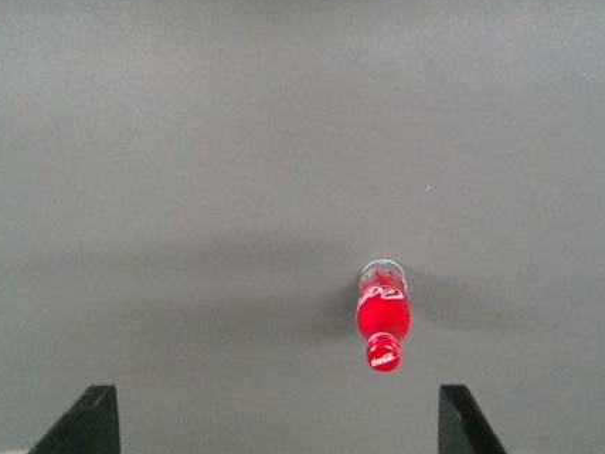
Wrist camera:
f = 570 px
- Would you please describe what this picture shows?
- A small red Coca-Cola bottle is on a plain grey surface, with two dark gripper fingers visible at the bottom edge.
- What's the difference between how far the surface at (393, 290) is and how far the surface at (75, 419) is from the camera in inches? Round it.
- 17 in
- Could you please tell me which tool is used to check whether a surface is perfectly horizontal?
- A spirit level
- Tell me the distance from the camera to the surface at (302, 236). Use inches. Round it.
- 24 in
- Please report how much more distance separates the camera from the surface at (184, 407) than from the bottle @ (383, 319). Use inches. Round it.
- 6 in
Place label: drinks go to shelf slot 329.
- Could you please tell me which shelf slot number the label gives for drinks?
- The label gives shelf slot 329 for drinks.
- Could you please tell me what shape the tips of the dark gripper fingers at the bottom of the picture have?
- The dark gripper fingers look roughly like wedges with blunt tips.
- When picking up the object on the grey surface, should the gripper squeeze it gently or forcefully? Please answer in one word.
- Gently
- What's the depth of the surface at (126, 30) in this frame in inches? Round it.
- 23 in
